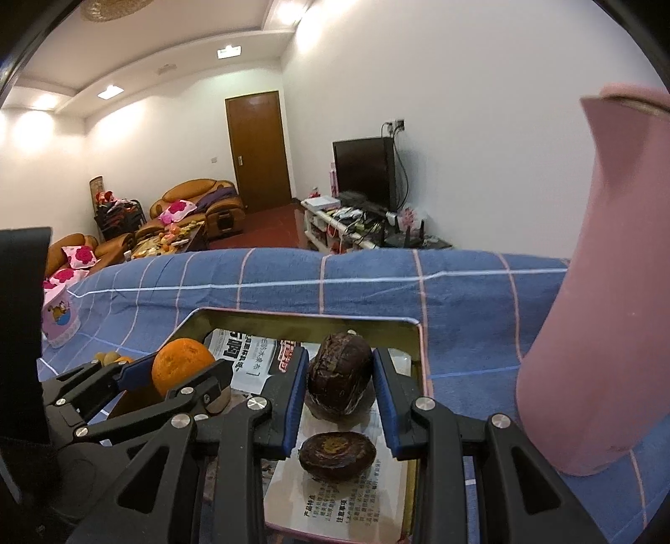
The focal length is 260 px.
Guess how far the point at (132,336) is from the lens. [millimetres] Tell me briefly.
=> 253 millimetres from the camera.
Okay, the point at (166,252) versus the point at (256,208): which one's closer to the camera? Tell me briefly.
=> Going with the point at (166,252).
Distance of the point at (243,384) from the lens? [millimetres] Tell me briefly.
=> 194 millimetres, roughly.
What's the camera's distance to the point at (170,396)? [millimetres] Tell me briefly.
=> Approximately 100 millimetres.
